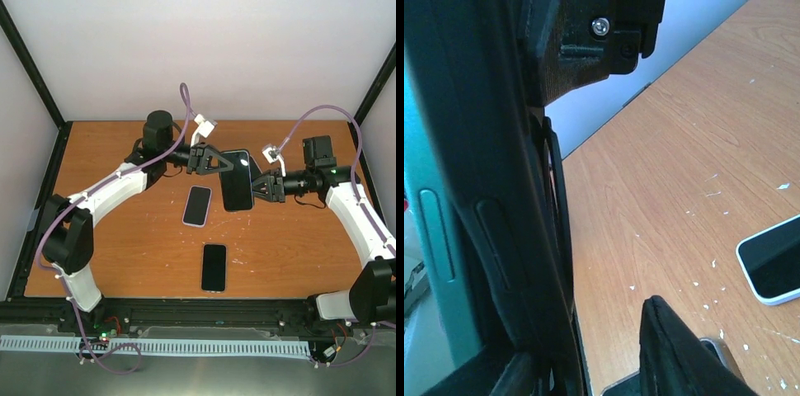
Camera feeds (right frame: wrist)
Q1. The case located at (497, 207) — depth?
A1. 5.1 cm.

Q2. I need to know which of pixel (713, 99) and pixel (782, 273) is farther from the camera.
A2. Pixel (713, 99).

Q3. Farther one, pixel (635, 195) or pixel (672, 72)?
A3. Pixel (672, 72).

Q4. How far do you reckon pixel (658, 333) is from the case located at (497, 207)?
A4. 4.8 cm.

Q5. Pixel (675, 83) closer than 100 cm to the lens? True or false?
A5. True.

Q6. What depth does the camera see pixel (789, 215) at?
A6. 35.6 cm.

